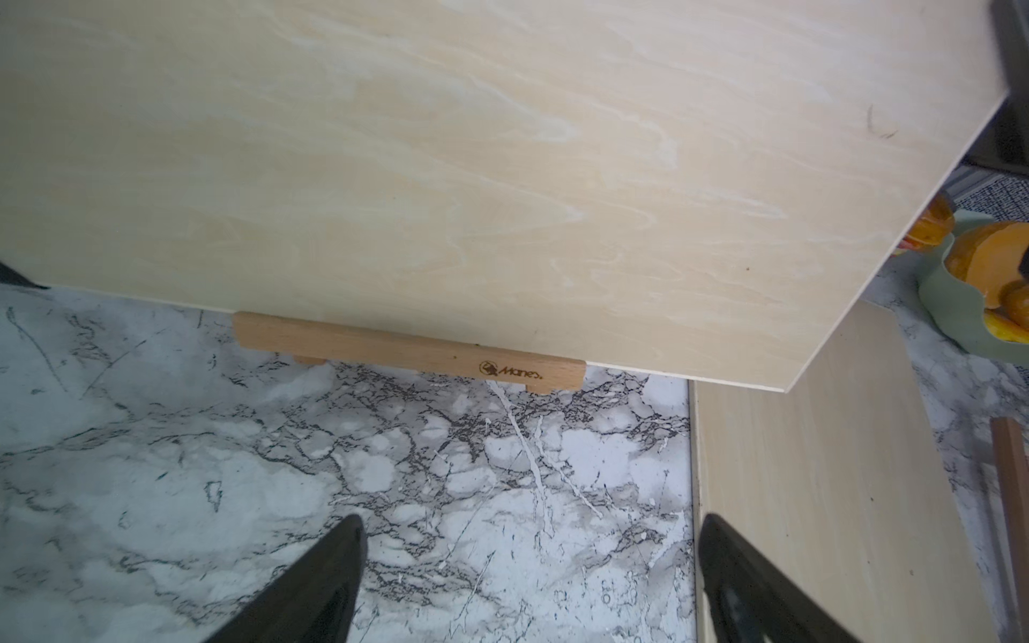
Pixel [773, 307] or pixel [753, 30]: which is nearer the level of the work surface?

pixel [773, 307]

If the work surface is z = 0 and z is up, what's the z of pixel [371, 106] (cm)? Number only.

15.3

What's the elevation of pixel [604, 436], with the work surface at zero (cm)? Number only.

0.0

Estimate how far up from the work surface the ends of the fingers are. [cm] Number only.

15.4

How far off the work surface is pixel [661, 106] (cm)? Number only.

18.4

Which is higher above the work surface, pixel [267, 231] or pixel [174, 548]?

pixel [267, 231]

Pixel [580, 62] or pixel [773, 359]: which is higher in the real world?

pixel [580, 62]

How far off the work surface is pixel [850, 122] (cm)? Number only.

20.0

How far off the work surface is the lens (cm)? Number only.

25.7

